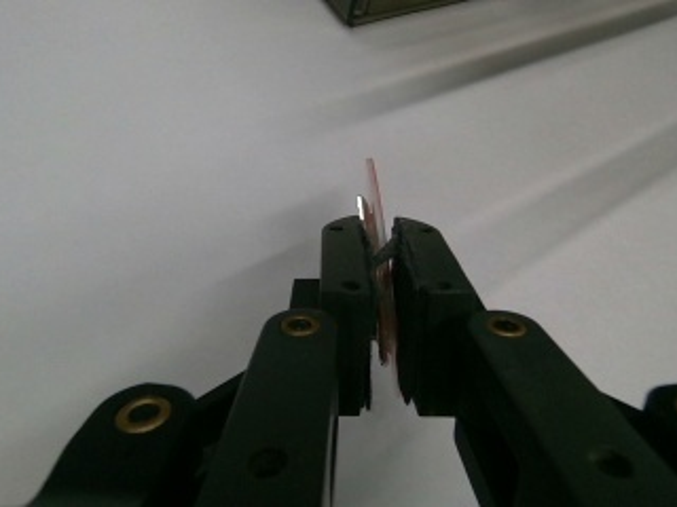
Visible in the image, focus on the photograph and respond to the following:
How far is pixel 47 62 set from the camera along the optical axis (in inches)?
5.71

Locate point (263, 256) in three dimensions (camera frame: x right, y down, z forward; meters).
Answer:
(-0.021, 0.001, 0.130)

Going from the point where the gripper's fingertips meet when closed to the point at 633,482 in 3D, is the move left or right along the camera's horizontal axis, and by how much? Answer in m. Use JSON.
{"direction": "right", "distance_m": 0.018}

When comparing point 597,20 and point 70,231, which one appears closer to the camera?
point 70,231

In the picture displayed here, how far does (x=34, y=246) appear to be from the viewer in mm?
117

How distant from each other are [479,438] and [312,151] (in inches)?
4.14

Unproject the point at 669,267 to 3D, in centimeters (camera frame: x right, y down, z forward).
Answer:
(11.9, 0.5, 16.2)

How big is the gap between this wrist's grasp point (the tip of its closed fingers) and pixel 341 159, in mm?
53

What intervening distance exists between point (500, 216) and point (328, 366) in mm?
110

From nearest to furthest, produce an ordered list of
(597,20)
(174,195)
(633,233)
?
(174,195), (633,233), (597,20)

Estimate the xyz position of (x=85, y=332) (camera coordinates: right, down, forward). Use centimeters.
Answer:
(-6.0, 1.9, 11.1)

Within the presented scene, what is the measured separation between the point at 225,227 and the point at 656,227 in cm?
15.7

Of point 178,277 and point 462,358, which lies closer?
point 462,358

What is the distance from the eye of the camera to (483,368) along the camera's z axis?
0.222 ft

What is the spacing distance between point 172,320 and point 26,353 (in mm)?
32

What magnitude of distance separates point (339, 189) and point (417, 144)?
3.7cm

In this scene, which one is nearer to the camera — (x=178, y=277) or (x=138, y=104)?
(x=178, y=277)

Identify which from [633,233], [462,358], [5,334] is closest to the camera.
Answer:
[462,358]

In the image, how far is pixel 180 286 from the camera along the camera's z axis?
0.396 feet

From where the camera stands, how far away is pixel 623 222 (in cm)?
16.7

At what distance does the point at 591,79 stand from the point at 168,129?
0.18 meters

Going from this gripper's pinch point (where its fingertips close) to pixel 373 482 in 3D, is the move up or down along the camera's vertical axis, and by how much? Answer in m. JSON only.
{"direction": "down", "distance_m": 0.052}

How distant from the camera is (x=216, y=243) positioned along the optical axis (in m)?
0.13

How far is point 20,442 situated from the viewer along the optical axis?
9.8 centimetres

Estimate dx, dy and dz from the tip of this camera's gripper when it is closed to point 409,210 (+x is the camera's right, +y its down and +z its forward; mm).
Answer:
(11, -16, 37)

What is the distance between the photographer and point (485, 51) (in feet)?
0.65

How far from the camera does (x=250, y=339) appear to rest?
4.65 inches
